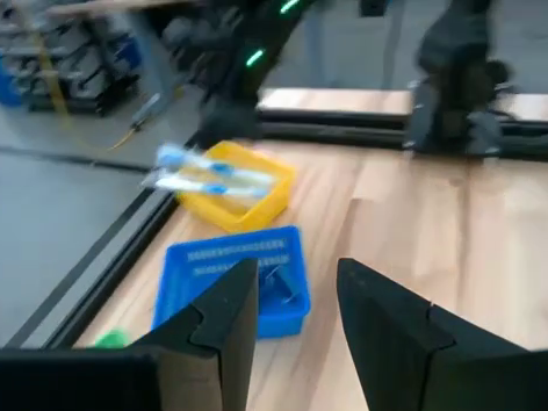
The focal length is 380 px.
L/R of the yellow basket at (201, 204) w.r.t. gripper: left
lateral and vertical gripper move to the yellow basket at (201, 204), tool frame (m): left: 0.09, down: 0.10
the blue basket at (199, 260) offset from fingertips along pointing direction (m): 0.30
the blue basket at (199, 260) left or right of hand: left
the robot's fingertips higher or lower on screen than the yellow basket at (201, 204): lower
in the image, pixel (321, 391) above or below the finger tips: below
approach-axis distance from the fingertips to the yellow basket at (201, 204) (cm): 36
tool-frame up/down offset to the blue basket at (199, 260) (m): down: 0.15
